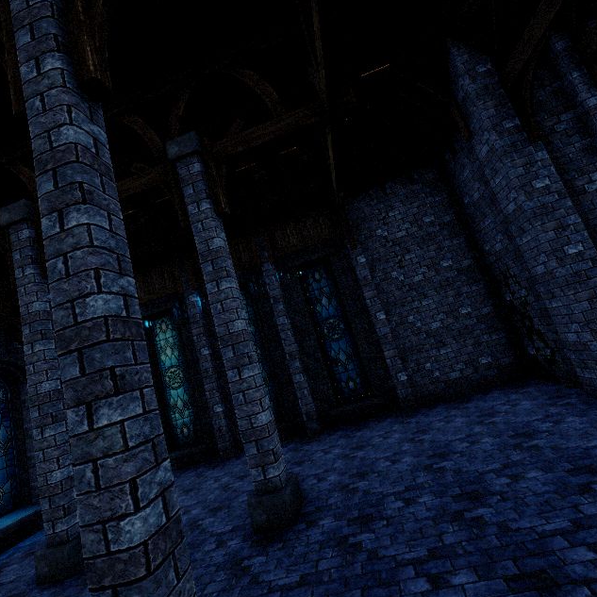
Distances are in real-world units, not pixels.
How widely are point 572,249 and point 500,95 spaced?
368 centimetres

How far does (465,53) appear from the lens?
22.6ft

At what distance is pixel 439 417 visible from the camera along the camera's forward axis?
7.65 m

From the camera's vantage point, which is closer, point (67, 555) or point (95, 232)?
point (95, 232)

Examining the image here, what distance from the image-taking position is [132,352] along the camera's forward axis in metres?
2.53

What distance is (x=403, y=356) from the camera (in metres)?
9.31

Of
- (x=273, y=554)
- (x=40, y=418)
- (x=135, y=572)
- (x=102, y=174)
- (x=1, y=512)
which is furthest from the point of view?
(x=1, y=512)

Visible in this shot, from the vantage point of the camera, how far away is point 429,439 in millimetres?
6408

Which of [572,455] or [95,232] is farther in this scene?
[572,455]

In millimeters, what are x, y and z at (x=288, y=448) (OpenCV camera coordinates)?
(-308, 4406, 8874)

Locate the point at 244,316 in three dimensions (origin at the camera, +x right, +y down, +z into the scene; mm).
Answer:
(-1012, 337, 5670)

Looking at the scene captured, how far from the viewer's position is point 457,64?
6.92 m

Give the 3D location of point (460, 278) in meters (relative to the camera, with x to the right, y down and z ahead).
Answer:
(5.02, -0.61, 9.34)

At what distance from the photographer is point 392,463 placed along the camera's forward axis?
581 centimetres

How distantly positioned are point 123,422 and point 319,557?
3.20m

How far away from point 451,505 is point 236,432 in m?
7.52

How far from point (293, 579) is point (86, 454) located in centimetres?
295

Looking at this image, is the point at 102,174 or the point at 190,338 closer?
the point at 102,174

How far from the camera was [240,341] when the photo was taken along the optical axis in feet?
17.4

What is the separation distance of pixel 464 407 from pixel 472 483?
3.84 m

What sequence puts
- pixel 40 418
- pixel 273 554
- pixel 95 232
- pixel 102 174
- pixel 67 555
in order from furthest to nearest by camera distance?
pixel 40 418, pixel 67 555, pixel 273 554, pixel 102 174, pixel 95 232

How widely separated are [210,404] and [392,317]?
21.7 feet

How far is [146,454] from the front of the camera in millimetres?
2322
